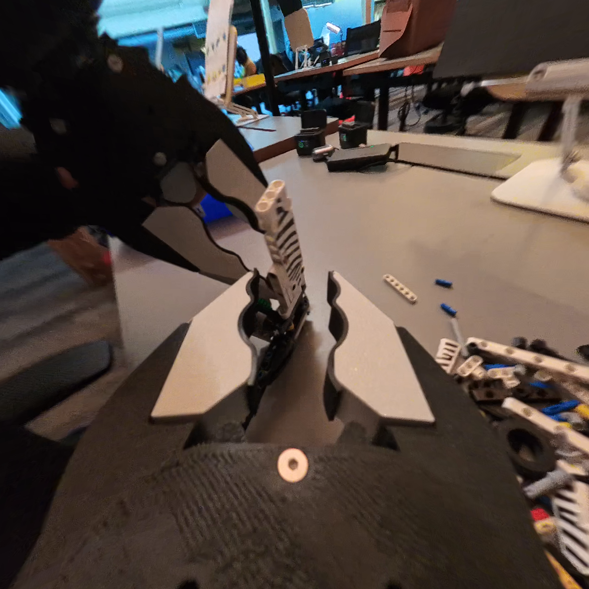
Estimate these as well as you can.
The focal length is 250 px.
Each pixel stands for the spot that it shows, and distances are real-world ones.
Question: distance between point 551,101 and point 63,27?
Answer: around 414.4 cm

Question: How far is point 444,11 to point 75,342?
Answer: around 301.5 cm

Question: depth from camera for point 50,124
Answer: around 11.5 cm

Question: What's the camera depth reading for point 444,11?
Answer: around 160.1 cm

